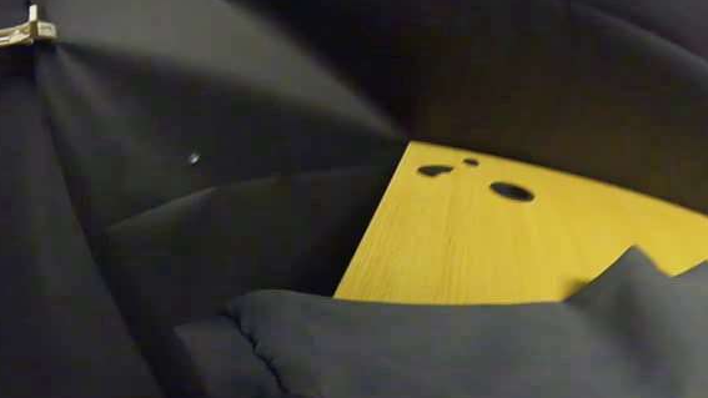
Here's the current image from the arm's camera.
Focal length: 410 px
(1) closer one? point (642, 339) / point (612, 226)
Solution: Of point (642, 339) and point (612, 226), the shallower in depth is point (642, 339).
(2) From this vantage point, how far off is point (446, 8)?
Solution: The distance from the camera to point (446, 8) is 41.2cm.
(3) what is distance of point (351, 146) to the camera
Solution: The distance from the camera to point (351, 146) is 53.3cm.
